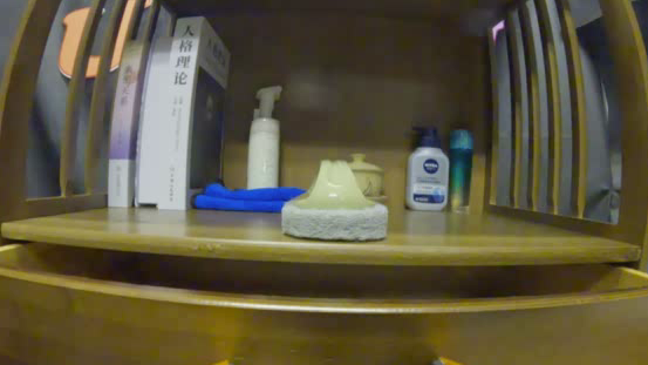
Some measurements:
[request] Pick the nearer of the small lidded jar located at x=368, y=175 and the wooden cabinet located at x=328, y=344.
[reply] The wooden cabinet.
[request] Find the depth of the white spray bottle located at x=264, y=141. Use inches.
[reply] 20.5 inches.
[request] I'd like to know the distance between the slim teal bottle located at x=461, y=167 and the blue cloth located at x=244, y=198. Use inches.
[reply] 12.5 inches.
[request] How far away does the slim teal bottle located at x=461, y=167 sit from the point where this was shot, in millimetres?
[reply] 533 millimetres.
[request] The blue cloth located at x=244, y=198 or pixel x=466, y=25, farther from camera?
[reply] Pixel x=466, y=25.
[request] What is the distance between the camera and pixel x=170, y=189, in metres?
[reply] 0.409 metres.
